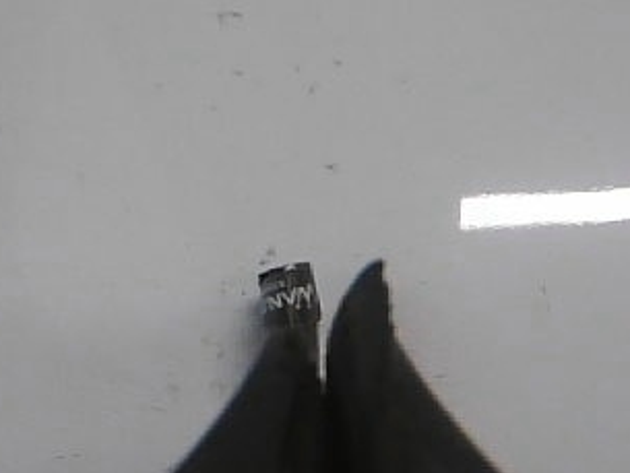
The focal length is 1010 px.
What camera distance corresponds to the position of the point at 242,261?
1.235 feet

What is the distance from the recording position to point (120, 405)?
1.242 feet

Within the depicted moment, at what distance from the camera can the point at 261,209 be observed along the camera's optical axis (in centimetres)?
37.6

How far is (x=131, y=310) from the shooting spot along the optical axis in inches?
14.91

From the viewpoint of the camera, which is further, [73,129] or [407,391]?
[73,129]

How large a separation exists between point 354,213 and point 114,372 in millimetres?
106

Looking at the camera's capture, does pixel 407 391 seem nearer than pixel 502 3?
Yes

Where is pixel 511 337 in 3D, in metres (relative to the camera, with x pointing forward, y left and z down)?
(0.370, -0.071, 0.037)

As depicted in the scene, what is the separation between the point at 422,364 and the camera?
1.220ft

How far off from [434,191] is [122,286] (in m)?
0.12

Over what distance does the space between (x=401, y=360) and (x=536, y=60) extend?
11.13 inches

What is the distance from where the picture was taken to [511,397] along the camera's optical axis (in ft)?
1.21

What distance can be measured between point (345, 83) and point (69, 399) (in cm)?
15.5

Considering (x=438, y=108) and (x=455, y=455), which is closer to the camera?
(x=455, y=455)

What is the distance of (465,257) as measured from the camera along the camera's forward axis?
0.37m

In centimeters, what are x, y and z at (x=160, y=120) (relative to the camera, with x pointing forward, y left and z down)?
(37.9, 5.8, -4.4)

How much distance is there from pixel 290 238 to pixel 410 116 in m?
0.06

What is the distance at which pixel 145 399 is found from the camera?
37.8cm

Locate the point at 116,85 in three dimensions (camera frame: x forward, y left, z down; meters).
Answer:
(0.381, 0.075, -0.057)

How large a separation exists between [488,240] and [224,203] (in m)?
0.10

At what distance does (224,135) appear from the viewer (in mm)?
378
